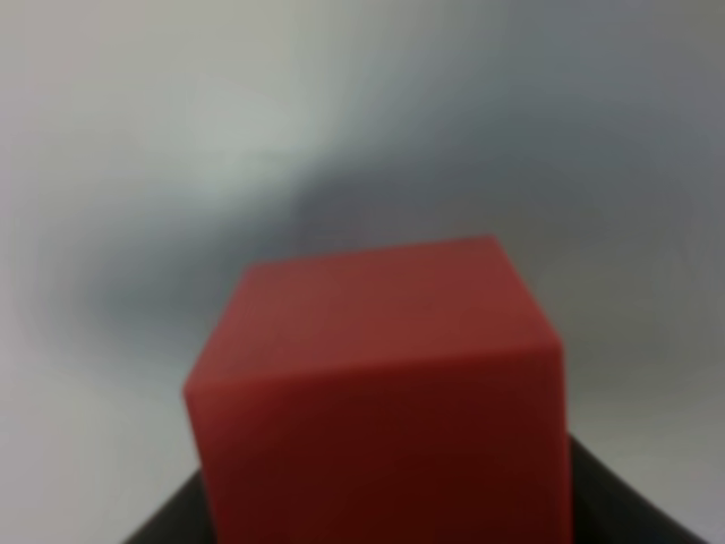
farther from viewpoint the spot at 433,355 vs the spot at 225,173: the spot at 225,173
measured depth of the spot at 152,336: 16.2 cm
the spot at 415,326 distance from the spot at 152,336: 8.8 cm
